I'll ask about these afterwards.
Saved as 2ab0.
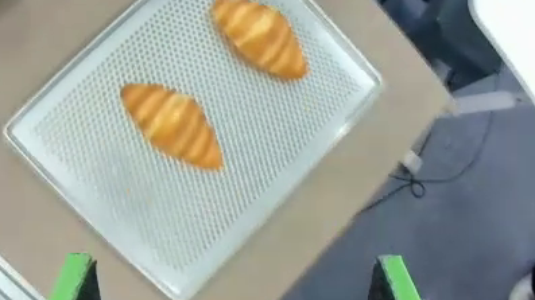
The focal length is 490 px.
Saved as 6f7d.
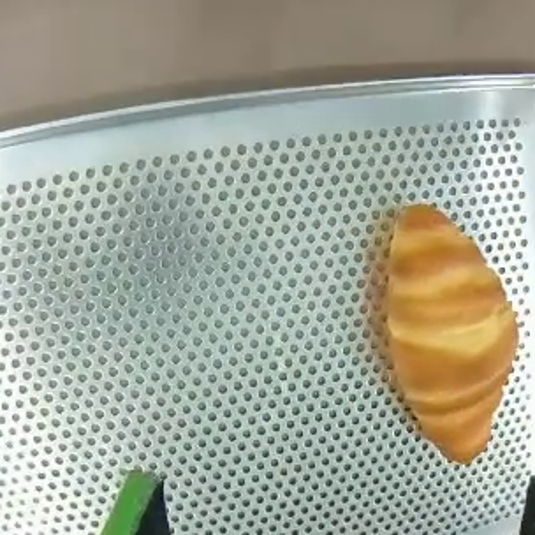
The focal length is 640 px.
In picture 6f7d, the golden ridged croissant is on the right.
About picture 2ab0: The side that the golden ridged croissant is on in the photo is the left.
